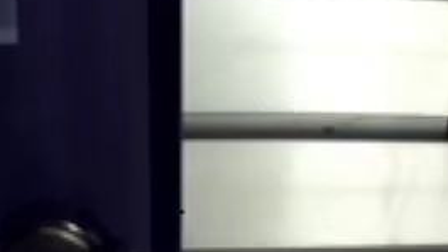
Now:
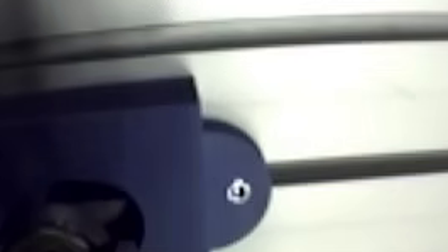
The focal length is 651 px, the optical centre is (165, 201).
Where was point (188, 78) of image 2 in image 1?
out of view
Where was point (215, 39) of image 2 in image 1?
out of view
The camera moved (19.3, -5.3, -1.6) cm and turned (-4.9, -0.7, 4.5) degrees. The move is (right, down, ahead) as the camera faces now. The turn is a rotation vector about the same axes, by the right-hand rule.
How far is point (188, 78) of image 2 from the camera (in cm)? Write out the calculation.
Match in image 1: out of view, so can't triangulate
Estimated depth ≈ 20.1 cm
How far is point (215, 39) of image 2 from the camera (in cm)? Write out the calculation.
Match in image 1: out of view, so can't triangulate
Estimated depth ≈ 20.3 cm
